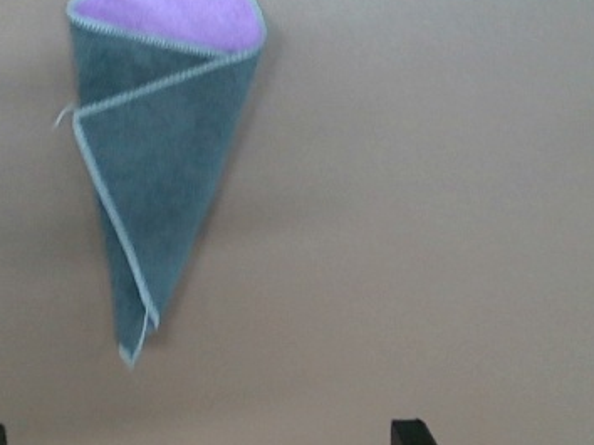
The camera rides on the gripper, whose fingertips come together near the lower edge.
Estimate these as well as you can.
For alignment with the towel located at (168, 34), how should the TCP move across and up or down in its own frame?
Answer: left: 3.8 cm, up: 13.3 cm
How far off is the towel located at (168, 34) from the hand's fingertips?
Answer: approximately 32.0 cm
